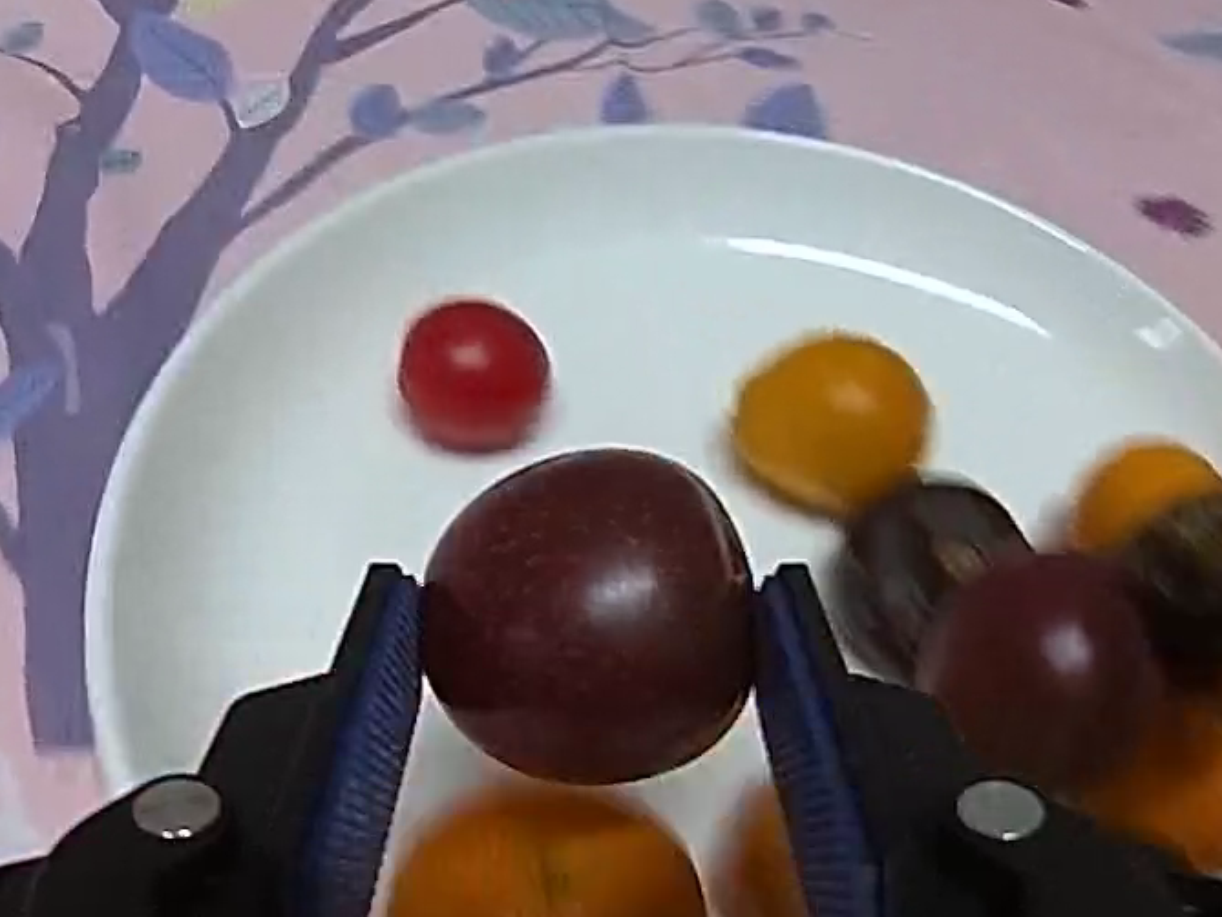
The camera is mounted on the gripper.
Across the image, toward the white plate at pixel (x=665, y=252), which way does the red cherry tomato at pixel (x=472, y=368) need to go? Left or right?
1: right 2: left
1
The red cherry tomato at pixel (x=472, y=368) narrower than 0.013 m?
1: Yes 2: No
2
